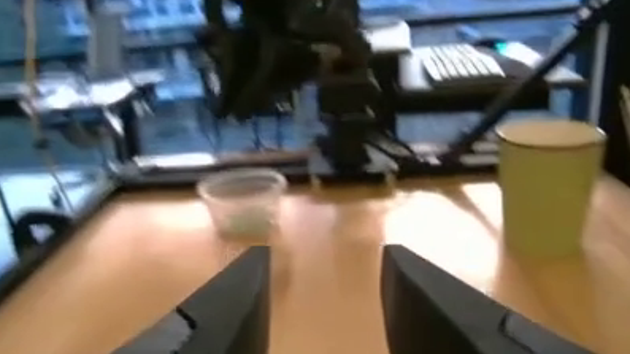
Of the spot at (419, 313) and the spot at (189, 103), the one in front from the camera's view is the spot at (419, 313).
The distance between the lens and the spot at (53, 2) is 3.04 m.
A string stretched from the spot at (419, 313) to the spot at (611, 5) would measure 0.71 m.
The actual distance between the spot at (53, 2) and the spot at (89, 194) is close to 2.86 m.
Seen from the camera, the spot at (429, 127) lies further off than the spot at (89, 194) by about 0.31 m.
Seen from the camera, the spot at (611, 5) lies at a depth of 0.66 m.
